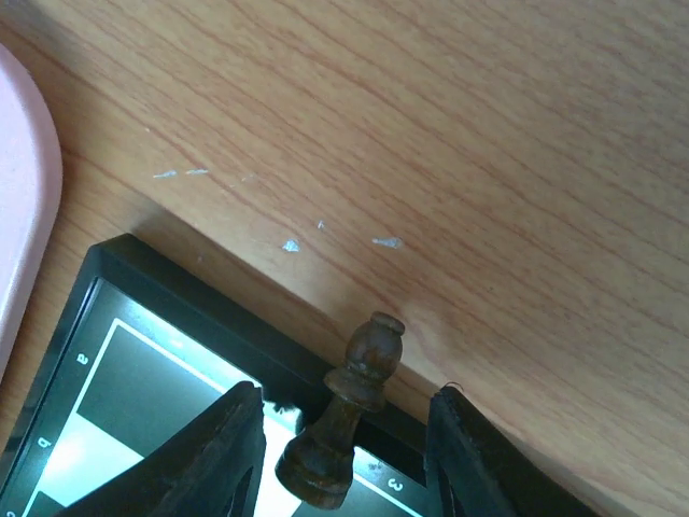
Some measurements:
Say the depth of the point at <150, 143>. I need it in centimeters. Digits only.
10.9
Is the point at <484, 45> further back in the scene than the point at <127, 212>? Return a boolean.
false
Quick one: depth of the point at <284, 29> (centimeters)? Digits only.
9.6
What's the camera depth reading for the point at <145, 159> (centimeters)? Digits only.
11.0
Camera-to-point at <319, 409> range (centimeters)? Digits only.
10.1
What distance separates the point at <408, 37> from the point at <145, 159> (centimeters)? Digits only.
7.2
Measure how far the point at <484, 45> and the point at <150, 143> are from each other. I need it in centimeters. Digits only.
8.4
How far do you reckon the point at <319, 409> is from the point at <127, 212> (centimeters)? Digits only.
7.4
